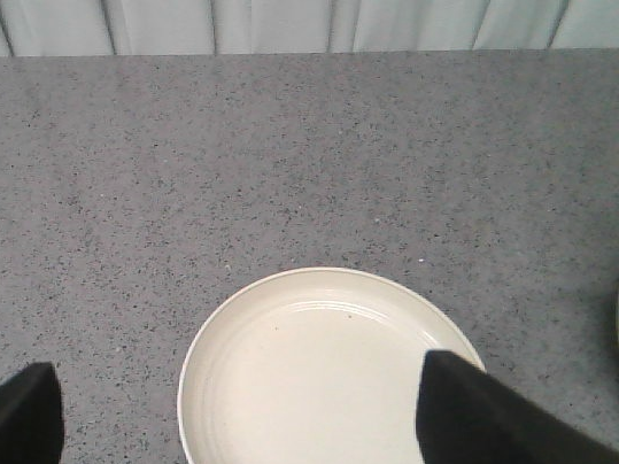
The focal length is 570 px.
Camera distance of the white plate located at x=301, y=376?
A: 385 mm
B: 233 mm
Answer: A: 385 mm
What's the sideways correction so the jaws line up with the white plate located at x=301, y=376?
A: left by 46 mm
B: right by 46 mm
Answer: B: right by 46 mm
